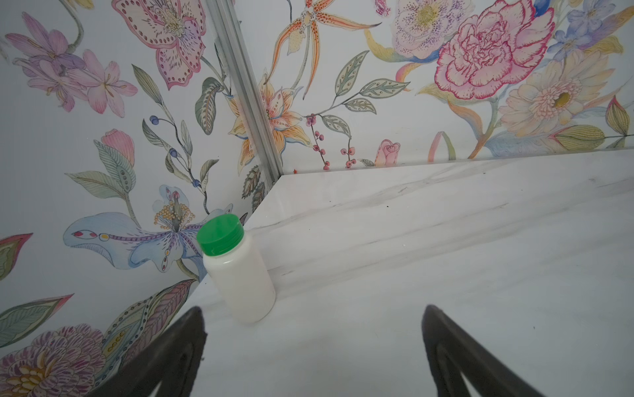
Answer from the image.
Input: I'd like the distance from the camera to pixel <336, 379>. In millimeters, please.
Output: About 182 millimeters.
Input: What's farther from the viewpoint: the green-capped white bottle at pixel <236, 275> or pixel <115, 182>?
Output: Pixel <115, 182>, it's more distant.
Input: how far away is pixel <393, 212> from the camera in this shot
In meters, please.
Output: 0.334 meters.
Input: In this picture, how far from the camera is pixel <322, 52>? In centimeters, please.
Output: Depth: 42.8 centimeters.
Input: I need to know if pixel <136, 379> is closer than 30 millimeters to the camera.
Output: no
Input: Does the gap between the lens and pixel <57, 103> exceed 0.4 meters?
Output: no
